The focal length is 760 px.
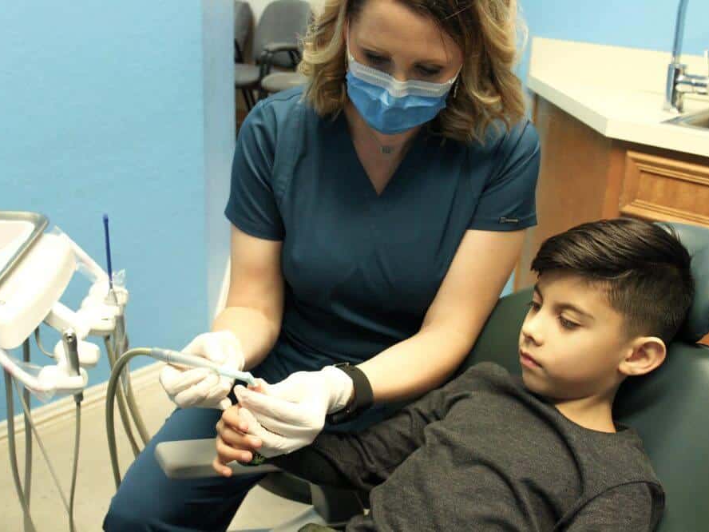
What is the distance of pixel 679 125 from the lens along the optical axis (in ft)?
6.18

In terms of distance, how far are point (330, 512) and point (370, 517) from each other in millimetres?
111

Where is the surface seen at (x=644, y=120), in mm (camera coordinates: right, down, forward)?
(732, -368, 1941)

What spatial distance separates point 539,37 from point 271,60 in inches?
80.3

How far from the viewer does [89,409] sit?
2.13m

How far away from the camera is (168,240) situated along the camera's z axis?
212 centimetres

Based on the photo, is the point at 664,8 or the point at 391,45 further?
the point at 664,8

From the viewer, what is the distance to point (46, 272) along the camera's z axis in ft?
3.46

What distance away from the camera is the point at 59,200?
1859 millimetres

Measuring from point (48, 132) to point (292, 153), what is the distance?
823 mm

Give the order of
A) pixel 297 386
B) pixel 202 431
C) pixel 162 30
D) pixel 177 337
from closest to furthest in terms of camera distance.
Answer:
pixel 297 386 < pixel 202 431 < pixel 162 30 < pixel 177 337

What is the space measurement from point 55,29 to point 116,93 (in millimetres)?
210

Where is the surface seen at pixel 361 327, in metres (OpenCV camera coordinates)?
(0.01, 0.10, 1.30)

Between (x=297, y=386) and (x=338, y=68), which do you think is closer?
(x=297, y=386)

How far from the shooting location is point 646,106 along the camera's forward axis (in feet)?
7.16

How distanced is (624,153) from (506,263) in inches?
34.2

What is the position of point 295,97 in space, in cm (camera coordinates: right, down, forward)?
(-10, -29, 130)

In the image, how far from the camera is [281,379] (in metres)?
1.34

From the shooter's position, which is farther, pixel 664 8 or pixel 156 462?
pixel 664 8

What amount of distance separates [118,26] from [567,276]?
1.29 meters

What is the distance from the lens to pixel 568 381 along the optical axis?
106cm

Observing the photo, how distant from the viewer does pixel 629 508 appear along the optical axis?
932 millimetres

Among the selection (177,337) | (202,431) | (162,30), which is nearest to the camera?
(202,431)
